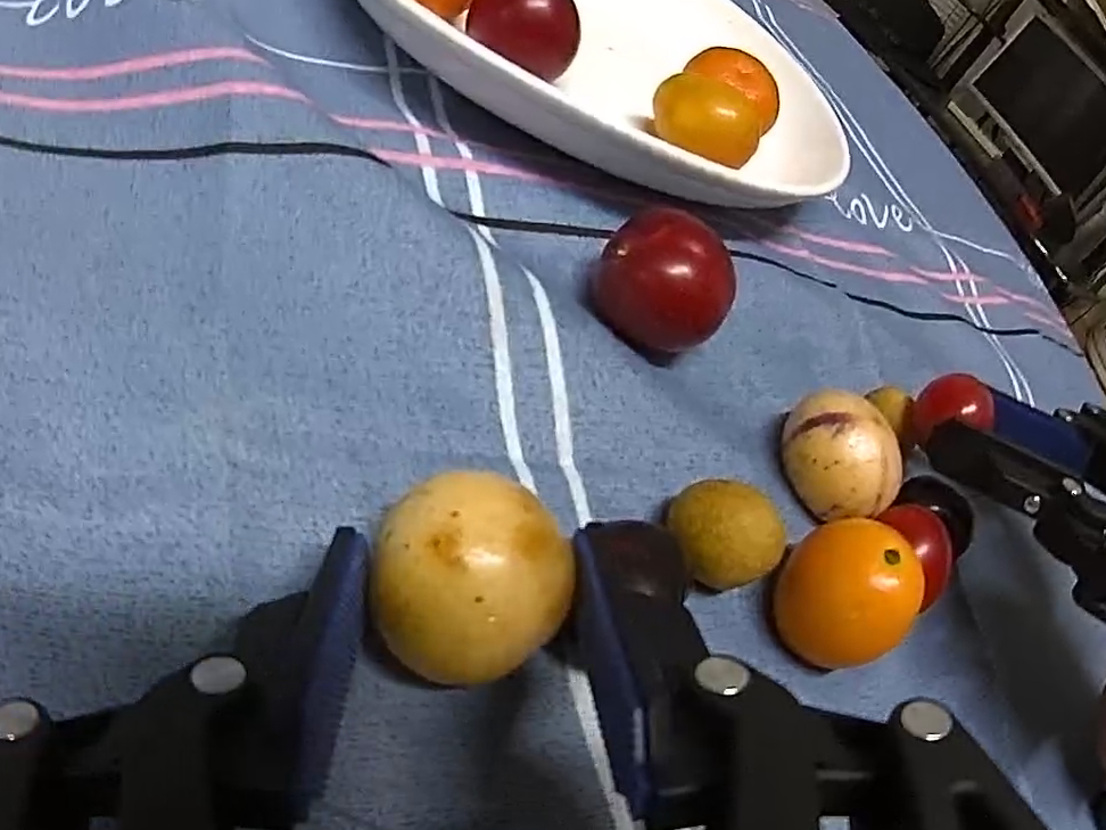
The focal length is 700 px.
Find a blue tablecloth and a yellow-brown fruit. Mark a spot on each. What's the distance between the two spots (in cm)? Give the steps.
Blue tablecloth: at (13, 328), depth ≈ 12.3 cm
Yellow-brown fruit: at (473, 578), depth ≈ 10.0 cm
Gap across the image ≈ 10.3 cm
Depth gap = 12.3 - 10.0 = 2.3 cm
Distance = sqrt(gap across the image^2 + depth gap^2) = sqrt(10.3^2 + 2.3^2) = 10.6 cm
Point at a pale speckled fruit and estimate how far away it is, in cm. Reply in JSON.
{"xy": [841, 455], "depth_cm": 17.0}
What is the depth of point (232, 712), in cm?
7.0
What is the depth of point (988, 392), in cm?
17.9
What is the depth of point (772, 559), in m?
0.143
